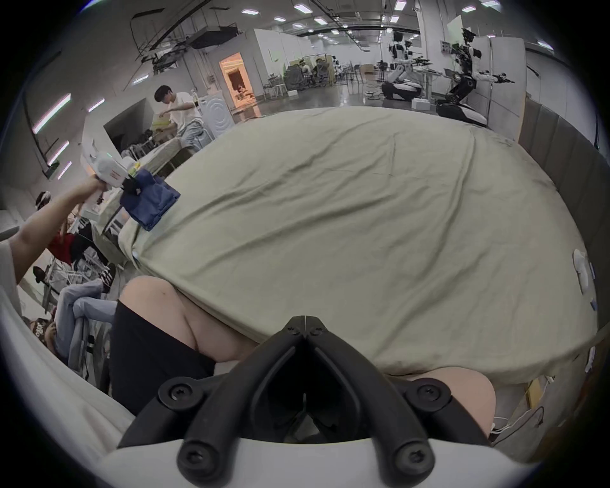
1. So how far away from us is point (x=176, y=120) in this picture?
Looks like 1501 mm.
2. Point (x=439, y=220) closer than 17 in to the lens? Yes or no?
yes
